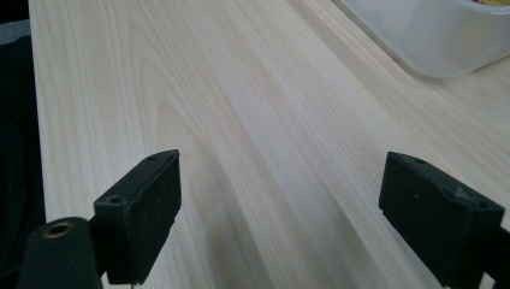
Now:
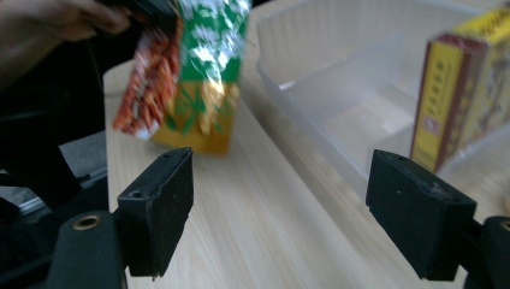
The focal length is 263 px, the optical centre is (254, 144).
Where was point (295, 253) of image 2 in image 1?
[306, 108]
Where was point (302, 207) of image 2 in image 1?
[315, 60]
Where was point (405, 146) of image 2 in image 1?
[445, 5]
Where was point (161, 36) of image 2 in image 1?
out of view
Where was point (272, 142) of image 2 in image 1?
out of view
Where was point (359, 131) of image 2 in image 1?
out of view
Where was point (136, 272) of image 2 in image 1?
on the gripper
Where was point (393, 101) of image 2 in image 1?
out of view
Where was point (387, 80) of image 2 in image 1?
out of view
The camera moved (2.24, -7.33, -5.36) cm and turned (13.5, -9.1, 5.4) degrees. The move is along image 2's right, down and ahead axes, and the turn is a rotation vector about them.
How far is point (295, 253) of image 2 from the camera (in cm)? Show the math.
Match in image 1: (306, 108)
Lens distortion: small
With the camera's turn undone = (306, 108) rotated by (-13.5, 9.1, -5.4) degrees = (350, 163)
Parallax in y = 163 - 253 = -90 px
Pixels from centre = 163 - 144 = 19 px
Depth = (focal length × move down - pixels from centre × move ahead) / parallax = (263 × (-7.33) - 19 × (-5.36)) / (-90) = (-1927.79 - (-101.84)) / (-90) = -1825.95 / (-90) = 20.3 cm
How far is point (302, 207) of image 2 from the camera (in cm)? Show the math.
Match in image 1: (315, 60)
Lens distortion: small
With the camera's turn undone = (315, 60) rotated by (-13.5, 9.1, -5.4) degrees = (352, 115)
Parallax in y = 115 - 207 = -92 px
Pixels from centre = 115 - 144 = -29 px
Depth = (focal length × move down - pixels from centre × move ahead) / parallax = (263 × (-7.33) - (-29) × (-5.36)) / (-92) = (-1927.79 - 155.44) / (-92) = -2083.23 / (-92) = 22.6 cm
